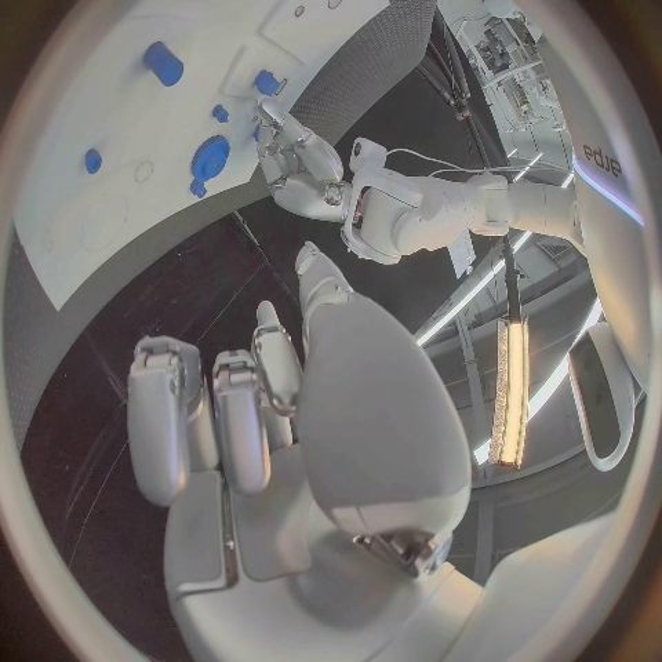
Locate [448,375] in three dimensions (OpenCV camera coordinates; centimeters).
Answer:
(195.6, 57.7, 252.7)

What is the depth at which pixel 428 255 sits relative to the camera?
3.333 ft

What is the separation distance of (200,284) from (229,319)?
0.621 feet

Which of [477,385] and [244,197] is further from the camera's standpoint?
[477,385]

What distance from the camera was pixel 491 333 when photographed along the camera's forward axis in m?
2.253

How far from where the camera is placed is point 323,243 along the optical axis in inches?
38.98

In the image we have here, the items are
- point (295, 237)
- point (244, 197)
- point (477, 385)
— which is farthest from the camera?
point (477, 385)

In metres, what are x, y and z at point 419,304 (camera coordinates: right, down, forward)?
(0.644, -0.143, 1.164)

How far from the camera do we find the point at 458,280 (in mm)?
1075

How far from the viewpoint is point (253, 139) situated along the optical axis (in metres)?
0.244

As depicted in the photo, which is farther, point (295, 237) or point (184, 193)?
point (295, 237)

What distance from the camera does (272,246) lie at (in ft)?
3.237

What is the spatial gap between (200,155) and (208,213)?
0.572 ft

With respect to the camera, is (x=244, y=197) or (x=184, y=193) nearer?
(x=184, y=193)

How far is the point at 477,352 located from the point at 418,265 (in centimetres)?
231.1

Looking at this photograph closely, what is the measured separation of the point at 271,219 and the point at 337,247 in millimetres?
391

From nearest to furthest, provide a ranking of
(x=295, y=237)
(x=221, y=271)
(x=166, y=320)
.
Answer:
(x=166, y=320) → (x=221, y=271) → (x=295, y=237)

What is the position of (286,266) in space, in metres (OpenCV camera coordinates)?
(-0.225, -0.294, 1.036)

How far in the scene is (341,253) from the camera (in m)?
1.017

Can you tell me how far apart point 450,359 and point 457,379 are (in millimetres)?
312

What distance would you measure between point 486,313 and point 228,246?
12.248ft

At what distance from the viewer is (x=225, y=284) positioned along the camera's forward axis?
81.1 centimetres

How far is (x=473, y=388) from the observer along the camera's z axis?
190.8 cm
